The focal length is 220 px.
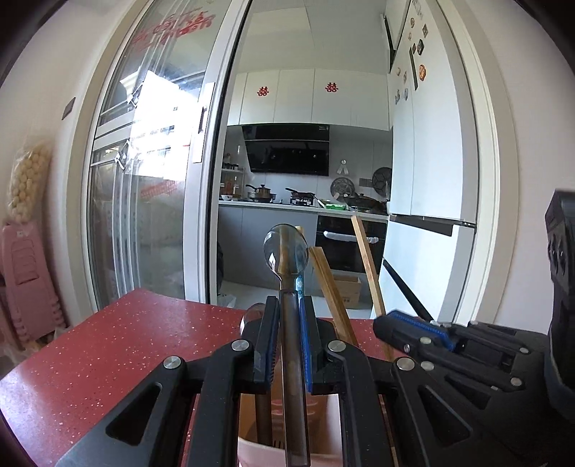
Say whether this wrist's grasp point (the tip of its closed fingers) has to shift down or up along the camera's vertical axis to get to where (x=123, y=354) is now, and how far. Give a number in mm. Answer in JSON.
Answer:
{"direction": "down", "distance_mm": 143}

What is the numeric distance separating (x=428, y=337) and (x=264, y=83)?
97.59 inches

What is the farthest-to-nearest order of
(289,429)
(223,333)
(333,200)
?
1. (333,200)
2. (223,333)
3. (289,429)

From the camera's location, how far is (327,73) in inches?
66.97

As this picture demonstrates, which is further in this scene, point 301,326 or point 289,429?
point 301,326

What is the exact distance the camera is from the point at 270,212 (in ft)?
6.328

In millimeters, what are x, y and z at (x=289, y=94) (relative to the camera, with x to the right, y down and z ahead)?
(-2, -1493, 1820)

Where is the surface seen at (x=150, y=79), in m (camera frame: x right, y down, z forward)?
(-0.477, -0.569, 0.480)

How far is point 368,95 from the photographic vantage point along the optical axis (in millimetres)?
1674

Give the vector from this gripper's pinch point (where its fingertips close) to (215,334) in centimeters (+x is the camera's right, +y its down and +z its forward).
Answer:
(-13.9, 13.2, 24.5)

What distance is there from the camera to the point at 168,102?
47.1 cm

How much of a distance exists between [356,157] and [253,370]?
2.419 meters

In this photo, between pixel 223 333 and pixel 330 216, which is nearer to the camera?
pixel 223 333

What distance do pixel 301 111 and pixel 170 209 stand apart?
1799 millimetres

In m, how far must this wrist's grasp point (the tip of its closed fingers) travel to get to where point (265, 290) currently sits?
1.920

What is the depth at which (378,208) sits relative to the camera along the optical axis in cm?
184.1

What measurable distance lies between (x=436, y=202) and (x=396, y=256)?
1.607ft

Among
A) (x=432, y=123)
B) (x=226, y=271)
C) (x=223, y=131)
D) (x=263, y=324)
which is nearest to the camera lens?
(x=263, y=324)

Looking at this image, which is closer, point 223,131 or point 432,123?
point 223,131

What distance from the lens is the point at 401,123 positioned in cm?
97.4

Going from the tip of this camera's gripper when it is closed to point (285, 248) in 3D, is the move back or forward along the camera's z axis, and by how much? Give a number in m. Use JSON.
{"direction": "forward", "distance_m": 0.021}

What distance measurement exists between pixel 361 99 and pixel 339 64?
43.6 cm

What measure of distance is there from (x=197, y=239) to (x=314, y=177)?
1.989 meters

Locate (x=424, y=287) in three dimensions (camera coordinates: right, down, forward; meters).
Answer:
(0.445, 0.139, 0.630)

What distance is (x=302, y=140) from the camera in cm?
203.6

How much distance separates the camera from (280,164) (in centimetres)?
230.7

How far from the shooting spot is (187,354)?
30.3 centimetres
